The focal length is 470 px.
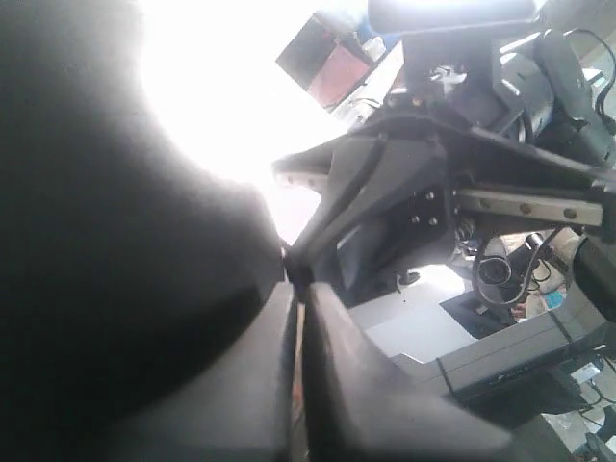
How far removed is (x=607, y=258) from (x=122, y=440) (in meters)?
0.41

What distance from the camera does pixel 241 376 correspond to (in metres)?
0.07

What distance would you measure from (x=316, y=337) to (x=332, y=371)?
0.02 meters

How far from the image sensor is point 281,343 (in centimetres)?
8.5

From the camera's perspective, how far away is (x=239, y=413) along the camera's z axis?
0.196 ft

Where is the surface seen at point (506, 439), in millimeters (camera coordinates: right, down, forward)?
(23, 26, 54)

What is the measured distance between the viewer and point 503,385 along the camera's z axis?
16.47 inches

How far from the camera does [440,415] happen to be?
61mm

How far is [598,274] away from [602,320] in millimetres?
35

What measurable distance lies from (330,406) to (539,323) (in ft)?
1.29

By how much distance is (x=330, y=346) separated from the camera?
0.08 meters

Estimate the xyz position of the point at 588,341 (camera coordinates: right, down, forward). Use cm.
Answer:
(22.1, 10.3, 37.5)

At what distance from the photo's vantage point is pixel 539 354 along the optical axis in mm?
389

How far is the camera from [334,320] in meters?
0.09

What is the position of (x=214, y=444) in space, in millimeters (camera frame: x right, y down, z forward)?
(-10, 25, 51)

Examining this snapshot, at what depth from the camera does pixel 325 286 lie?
0.373 feet

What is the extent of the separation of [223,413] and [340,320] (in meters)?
0.04

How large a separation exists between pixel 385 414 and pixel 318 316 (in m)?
0.04
